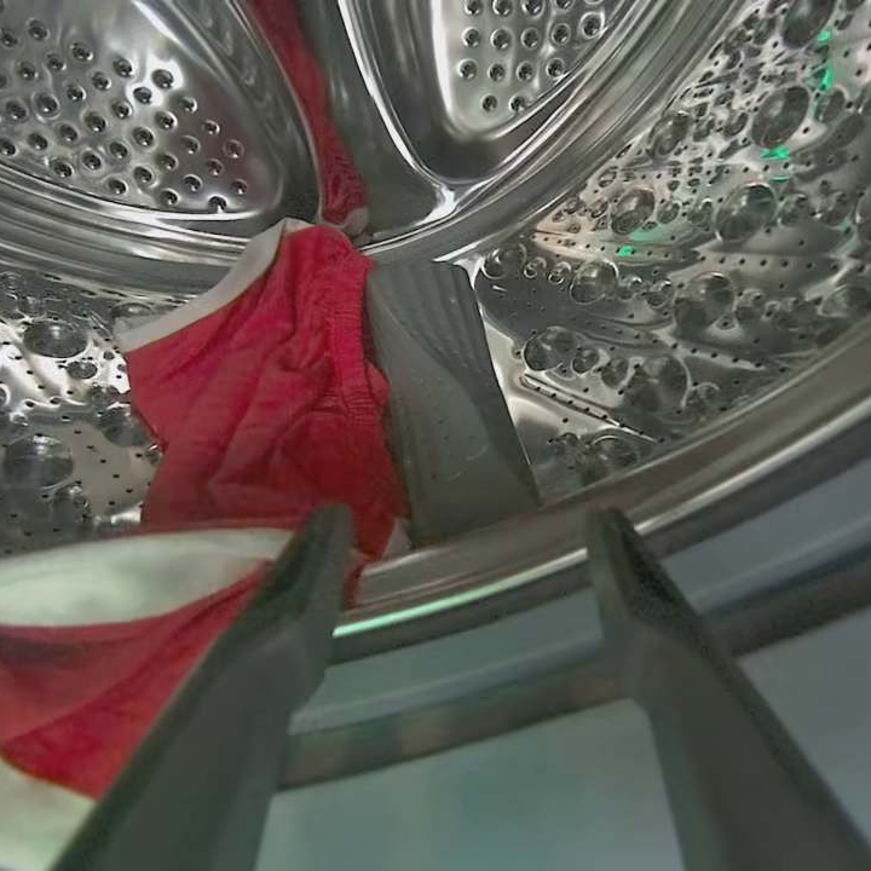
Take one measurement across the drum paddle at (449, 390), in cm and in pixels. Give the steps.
Physical size ~ 5.2 cm
Opposite edges: (390, 404), (496, 380)
Size in pixels = sqrt((496 - 390)**2 + (404 - 380)**2) = 109 px
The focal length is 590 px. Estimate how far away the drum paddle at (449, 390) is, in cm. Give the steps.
Distance = focal length * physical size / size in pixels = 590 * 5.2 / 109 = 28.1 cm
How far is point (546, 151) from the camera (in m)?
0.316
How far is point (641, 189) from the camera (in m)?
0.296
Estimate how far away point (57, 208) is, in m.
0.289
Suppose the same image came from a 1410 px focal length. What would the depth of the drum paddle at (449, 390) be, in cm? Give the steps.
Distance = focal length * physical size / size in pixels = 1410 * 5.2 / 109 = 67.3 cm
